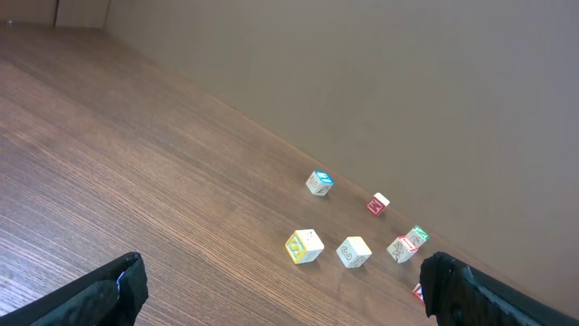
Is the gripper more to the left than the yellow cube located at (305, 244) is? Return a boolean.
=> True
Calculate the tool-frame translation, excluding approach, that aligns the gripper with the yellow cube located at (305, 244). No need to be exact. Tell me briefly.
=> Shift 2 centimeters right and 16 centimeters down.
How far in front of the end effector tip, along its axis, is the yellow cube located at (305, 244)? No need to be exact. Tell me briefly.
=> Still 19 centimeters.
